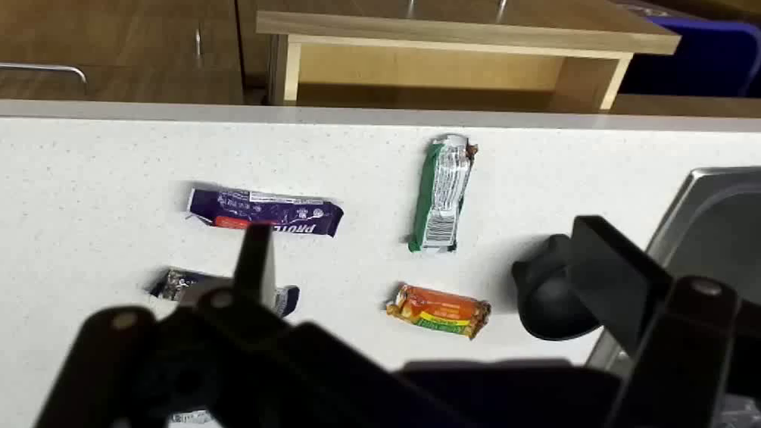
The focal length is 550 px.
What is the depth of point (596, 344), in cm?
73.0
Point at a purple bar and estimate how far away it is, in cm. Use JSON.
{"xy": [263, 207], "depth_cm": 52.0}
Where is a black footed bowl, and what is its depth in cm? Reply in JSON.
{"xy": [551, 303], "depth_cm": 60.4}
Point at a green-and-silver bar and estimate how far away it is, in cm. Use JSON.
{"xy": [444, 193], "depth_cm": 53.5}
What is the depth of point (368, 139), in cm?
51.7
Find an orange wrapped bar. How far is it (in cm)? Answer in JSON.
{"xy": [438, 310], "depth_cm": 63.1}
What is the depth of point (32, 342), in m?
0.588
